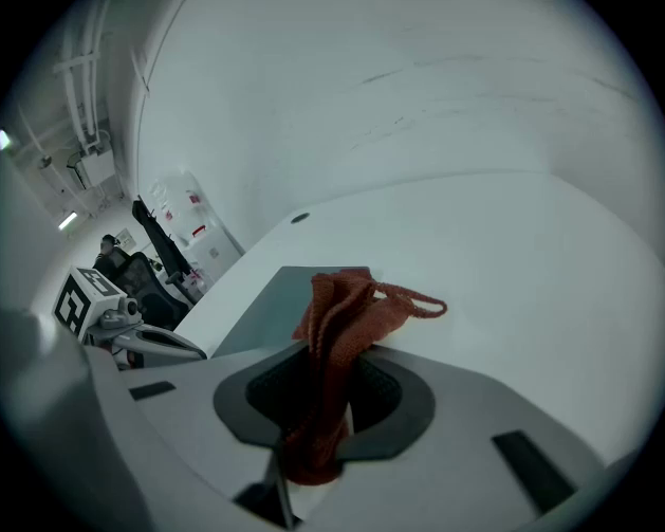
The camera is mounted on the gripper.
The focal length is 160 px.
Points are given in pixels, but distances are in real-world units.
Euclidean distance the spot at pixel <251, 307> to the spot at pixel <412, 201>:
36 centimeters
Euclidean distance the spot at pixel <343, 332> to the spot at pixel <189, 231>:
129 centimeters
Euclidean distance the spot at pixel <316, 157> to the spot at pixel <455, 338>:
59 centimeters
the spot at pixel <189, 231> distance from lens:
87 centimeters
